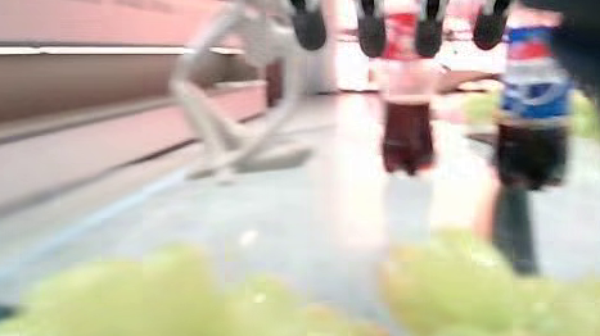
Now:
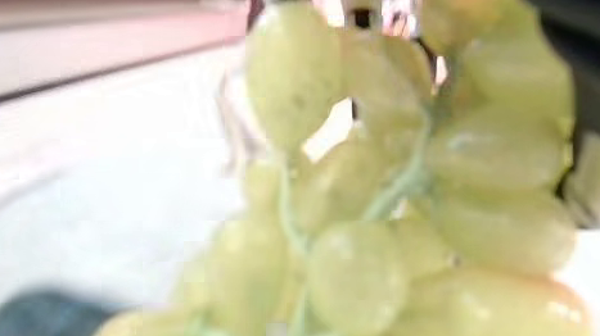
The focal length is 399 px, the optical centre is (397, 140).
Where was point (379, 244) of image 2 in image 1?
out of view
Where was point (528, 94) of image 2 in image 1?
out of view
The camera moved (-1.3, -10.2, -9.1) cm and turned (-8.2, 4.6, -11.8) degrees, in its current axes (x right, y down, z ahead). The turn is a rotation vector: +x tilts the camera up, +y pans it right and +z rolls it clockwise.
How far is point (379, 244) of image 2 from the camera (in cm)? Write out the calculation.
Same point in image 1: out of view, so can't triangulate
Estimated depth ≈ 10.3 cm
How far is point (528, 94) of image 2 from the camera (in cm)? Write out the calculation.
Same point in image 1: out of view, so can't triangulate
Estimated depth ≈ 9.0 cm
